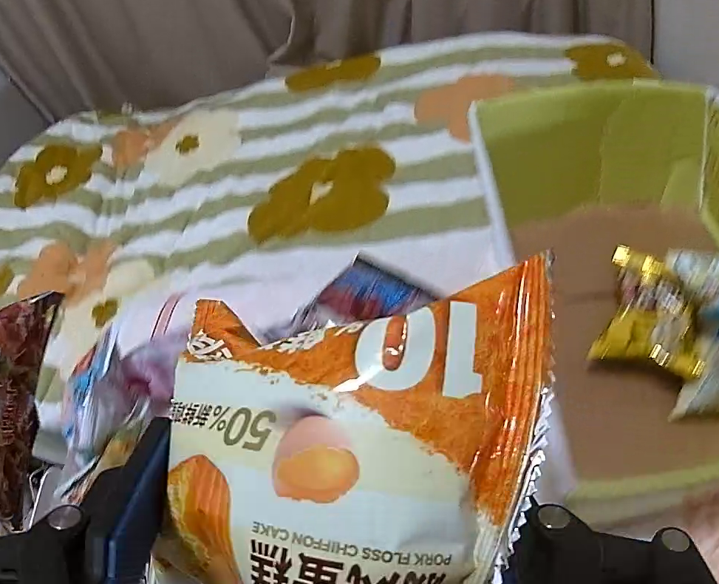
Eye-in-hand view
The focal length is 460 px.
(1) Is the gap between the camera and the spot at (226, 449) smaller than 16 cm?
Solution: Yes
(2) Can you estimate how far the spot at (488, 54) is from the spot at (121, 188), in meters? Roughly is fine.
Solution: 0.99 m
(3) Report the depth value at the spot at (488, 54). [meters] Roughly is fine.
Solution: 1.00 m
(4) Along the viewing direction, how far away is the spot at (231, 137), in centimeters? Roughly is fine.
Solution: 102 cm
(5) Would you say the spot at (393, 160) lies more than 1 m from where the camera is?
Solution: No
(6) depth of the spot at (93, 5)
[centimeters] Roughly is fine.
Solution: 111 cm
